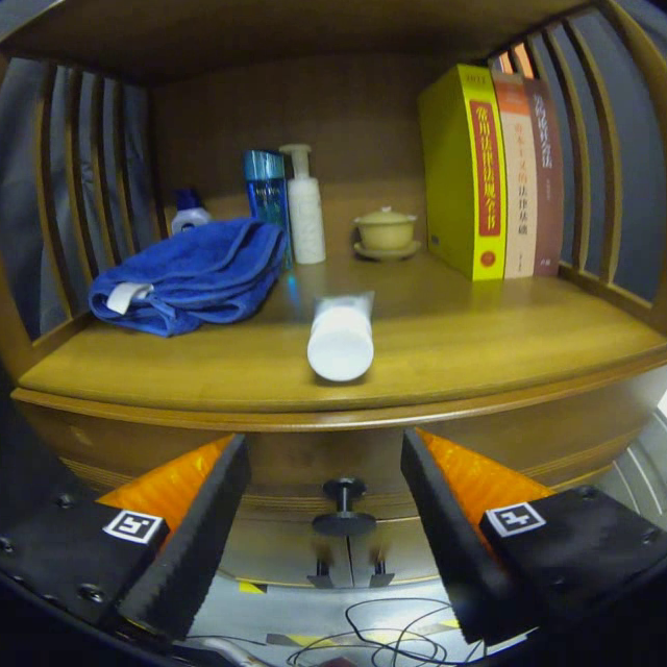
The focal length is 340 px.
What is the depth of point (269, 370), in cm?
21.9
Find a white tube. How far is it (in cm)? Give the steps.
Pixel: (342, 338)
Opposite edges: (308, 338), (372, 337)
Apparent span = √((372 − 308)² + (338 − 337)²) = 64 px
Real span ≈ 3.4 cm
Depth = focal length × real span / apparent span = 340 × 3.4 / 64 = 18.1 cm
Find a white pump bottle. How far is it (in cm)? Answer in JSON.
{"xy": [304, 206], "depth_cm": 47.4}
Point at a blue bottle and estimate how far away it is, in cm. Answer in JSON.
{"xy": [266, 191], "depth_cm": 44.2}
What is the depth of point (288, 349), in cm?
24.3
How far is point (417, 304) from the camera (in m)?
0.299
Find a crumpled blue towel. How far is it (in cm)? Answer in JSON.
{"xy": [190, 277], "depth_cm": 28.7}
